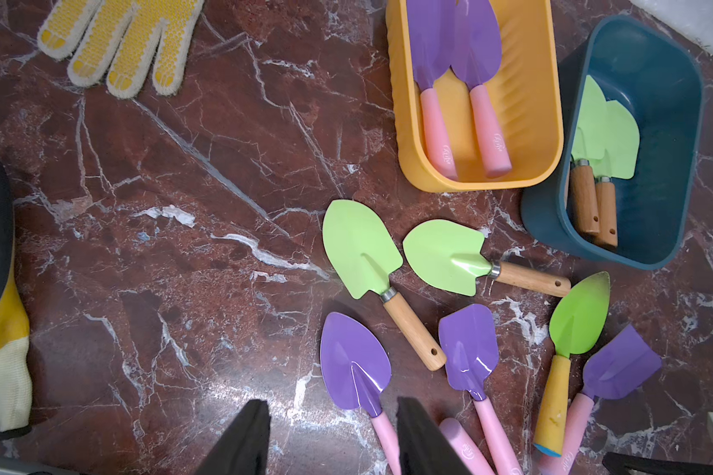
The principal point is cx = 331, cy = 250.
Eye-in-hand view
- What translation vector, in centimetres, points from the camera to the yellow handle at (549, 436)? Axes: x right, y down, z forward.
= (23.6, 18.7, 30.8)
